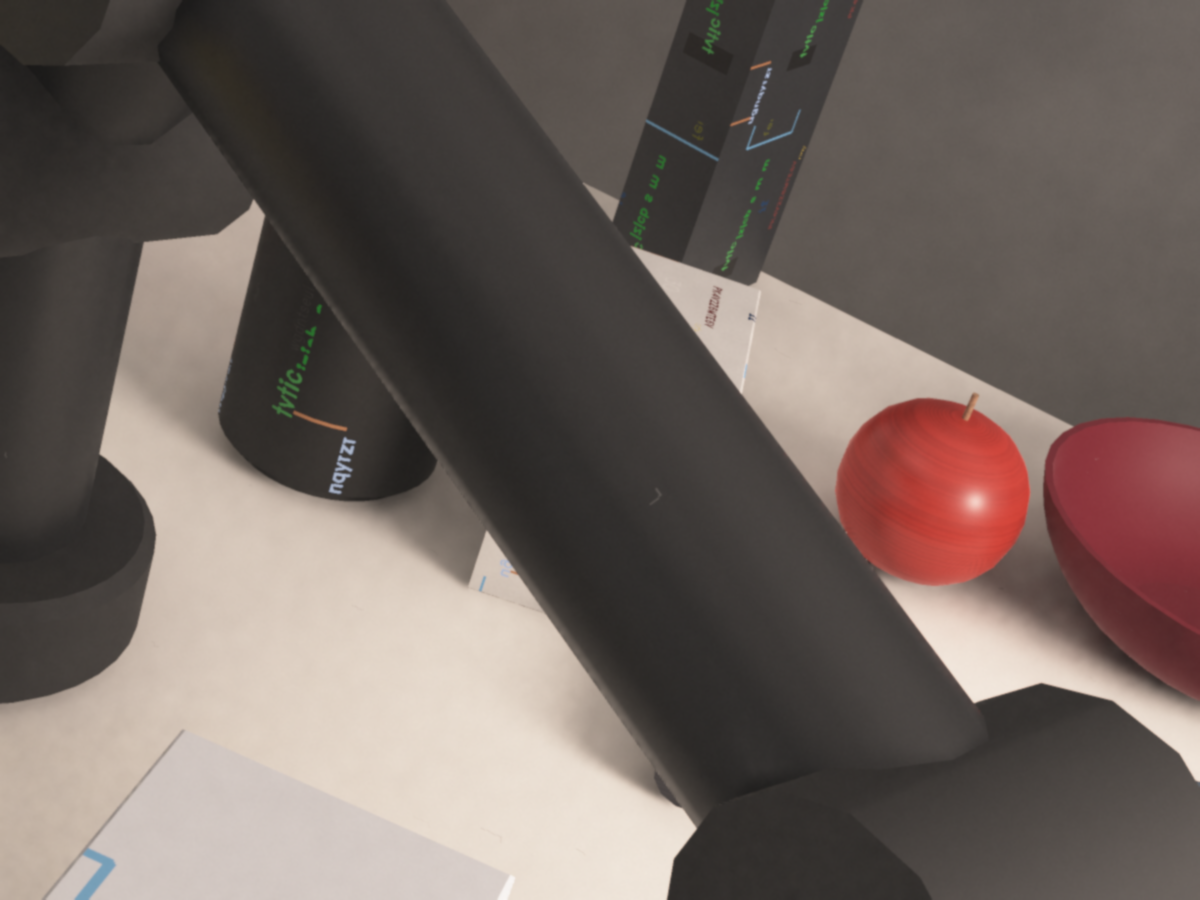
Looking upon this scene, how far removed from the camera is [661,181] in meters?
0.855

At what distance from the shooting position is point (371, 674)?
0.635m

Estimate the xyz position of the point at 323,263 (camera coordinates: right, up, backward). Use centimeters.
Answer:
(-5.6, 3.8, -43.4)

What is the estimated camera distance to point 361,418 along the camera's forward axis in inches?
26.87

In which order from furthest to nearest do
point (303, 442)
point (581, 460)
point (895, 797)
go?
point (303, 442)
point (581, 460)
point (895, 797)

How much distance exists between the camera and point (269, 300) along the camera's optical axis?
676mm

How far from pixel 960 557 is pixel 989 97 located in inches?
15.58

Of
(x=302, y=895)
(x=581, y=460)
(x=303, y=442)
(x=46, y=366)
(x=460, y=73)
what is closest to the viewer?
(x=302, y=895)

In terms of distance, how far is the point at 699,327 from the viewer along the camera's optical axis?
719 millimetres

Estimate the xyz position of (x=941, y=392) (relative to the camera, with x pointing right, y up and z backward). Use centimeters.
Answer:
(14.6, 2.5, -91.0)

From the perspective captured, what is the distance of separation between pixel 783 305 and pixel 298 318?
32.1 cm

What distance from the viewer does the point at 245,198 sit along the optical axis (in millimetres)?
542

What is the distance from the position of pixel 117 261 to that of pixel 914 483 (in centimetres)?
30.8

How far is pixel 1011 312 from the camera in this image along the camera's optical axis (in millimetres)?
1101

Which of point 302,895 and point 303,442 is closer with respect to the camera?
point 302,895

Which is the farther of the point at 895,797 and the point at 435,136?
the point at 435,136

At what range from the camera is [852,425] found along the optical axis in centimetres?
86.1

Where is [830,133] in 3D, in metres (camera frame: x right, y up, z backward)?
(0.120, 0.165, -1.109)

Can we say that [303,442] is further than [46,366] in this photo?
Yes

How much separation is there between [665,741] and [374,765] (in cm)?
21.2

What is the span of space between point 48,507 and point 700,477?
234mm

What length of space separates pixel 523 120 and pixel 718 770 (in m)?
0.139

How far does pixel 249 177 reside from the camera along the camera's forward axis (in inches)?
17.45
